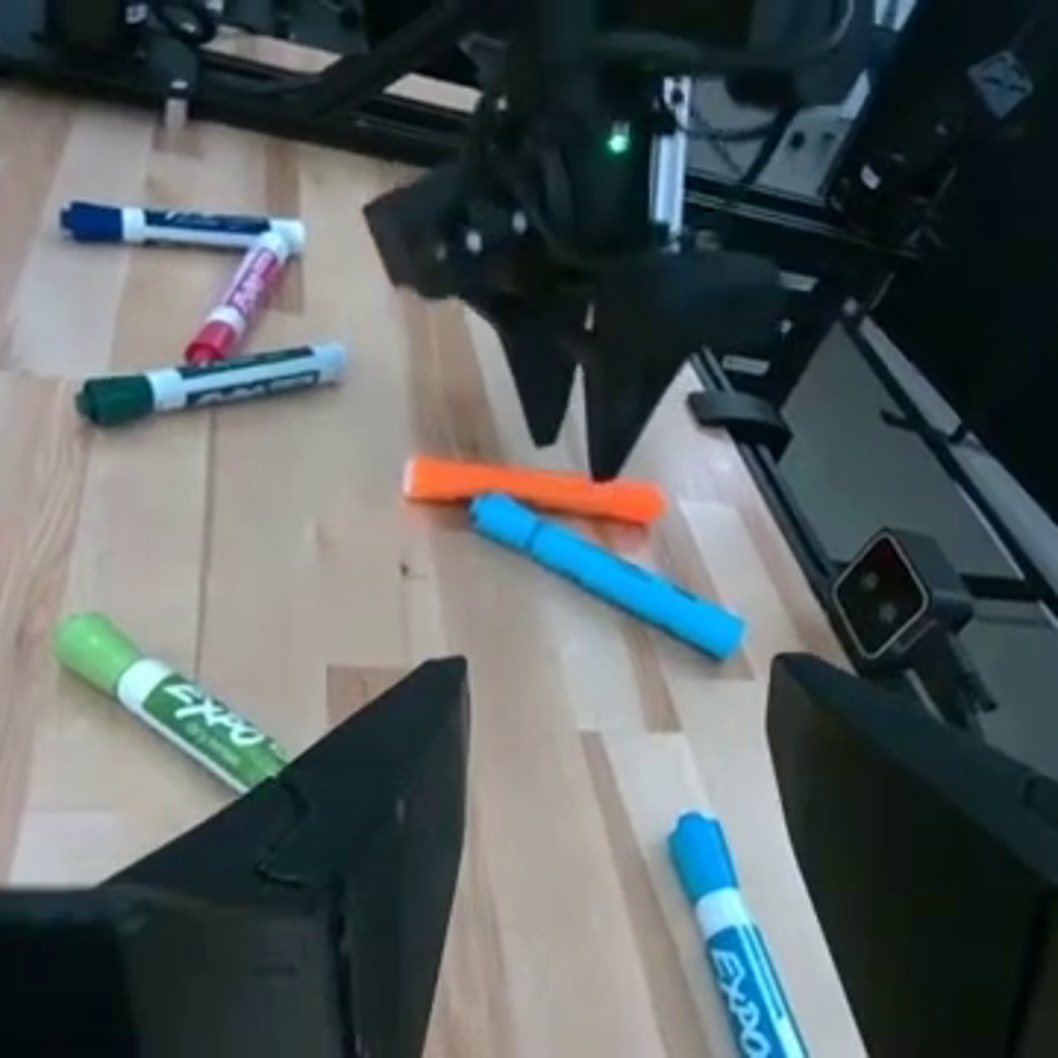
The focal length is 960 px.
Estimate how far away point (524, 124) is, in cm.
33.0
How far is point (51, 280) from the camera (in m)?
0.44
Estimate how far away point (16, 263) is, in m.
0.45
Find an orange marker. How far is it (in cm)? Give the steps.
Position in the image: (439, 480)
Opposite edges: (407, 476), (664, 504)
Apparent size = √((664 − 407)² + (504 − 476)²) = 259 px
Physical size ≈ 12.0 cm
Depth = focal length × physical size / apparent size = 960 × 12.0 / 259 = 44.5 cm
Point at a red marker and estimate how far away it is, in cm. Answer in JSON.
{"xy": [257, 277], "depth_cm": 46.9}
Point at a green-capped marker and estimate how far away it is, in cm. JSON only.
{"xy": [213, 733], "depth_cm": 28.2}
